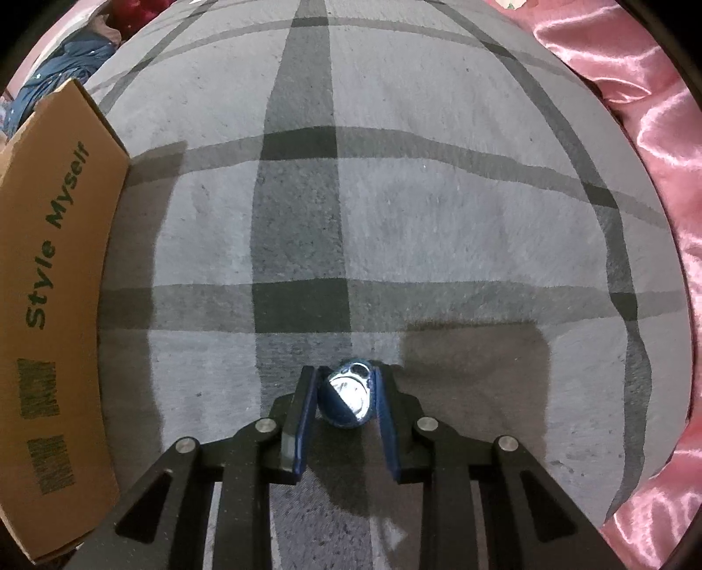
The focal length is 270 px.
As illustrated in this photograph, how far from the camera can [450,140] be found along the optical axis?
17.2cm

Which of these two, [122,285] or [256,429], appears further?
[122,285]

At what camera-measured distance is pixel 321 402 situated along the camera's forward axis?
0.371ft

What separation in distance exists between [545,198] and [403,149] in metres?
0.126

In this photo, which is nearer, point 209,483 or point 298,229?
point 209,483

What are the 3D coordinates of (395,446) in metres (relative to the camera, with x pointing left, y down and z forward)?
(-0.015, 0.042, 0.070)

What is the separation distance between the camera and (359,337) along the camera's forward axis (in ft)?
0.462

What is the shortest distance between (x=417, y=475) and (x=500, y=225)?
16.4 centimetres

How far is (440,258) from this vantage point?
15.1 cm

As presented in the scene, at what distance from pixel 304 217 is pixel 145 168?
0.157 m

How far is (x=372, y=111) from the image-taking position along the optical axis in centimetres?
17.5

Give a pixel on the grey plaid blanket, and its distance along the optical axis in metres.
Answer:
(438, 219), 0.157 metres

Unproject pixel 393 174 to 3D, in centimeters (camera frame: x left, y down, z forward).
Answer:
(-3.1, -8.6, 16.2)

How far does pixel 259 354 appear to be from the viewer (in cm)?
13.8

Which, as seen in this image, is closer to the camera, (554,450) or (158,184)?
(554,450)

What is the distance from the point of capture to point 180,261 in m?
0.145

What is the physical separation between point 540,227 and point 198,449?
23.7 centimetres

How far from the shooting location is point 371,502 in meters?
0.120
